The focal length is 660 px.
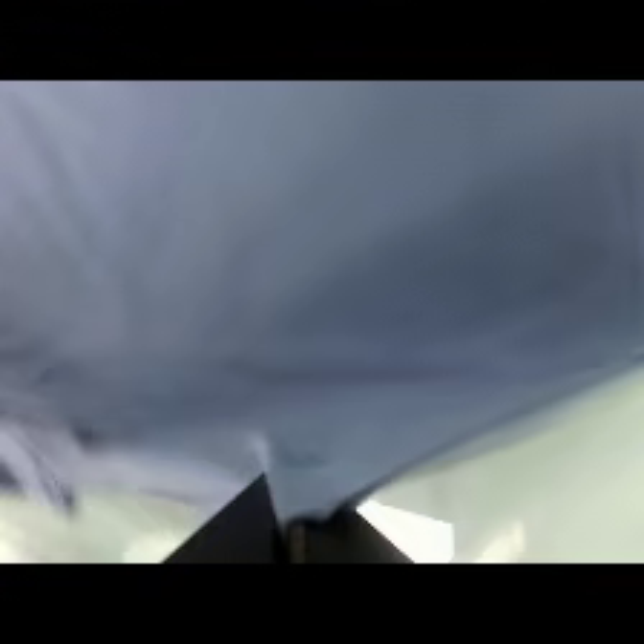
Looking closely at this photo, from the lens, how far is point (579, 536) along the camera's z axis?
0.265 m

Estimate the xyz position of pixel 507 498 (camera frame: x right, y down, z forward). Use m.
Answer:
(0.097, 0.060, 0.281)

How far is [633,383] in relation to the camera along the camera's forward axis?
238mm

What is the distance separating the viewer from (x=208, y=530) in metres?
0.147

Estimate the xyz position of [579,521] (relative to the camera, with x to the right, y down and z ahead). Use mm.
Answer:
(119, 65, 263)

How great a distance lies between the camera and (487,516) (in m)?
0.290

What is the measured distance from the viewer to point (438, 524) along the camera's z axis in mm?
309

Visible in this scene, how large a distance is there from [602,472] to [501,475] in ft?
0.135

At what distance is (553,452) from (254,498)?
15.0 cm

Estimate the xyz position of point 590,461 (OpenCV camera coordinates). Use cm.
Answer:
(11.9, 4.0, 25.3)

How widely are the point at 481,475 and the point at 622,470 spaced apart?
0.058 m

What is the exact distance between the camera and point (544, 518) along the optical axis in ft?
0.894

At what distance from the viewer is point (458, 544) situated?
0.304m

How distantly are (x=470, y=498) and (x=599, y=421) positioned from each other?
2.75 inches

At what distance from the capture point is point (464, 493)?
0.965 ft

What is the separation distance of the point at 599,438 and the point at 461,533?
0.082 meters

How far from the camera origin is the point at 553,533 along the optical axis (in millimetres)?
272
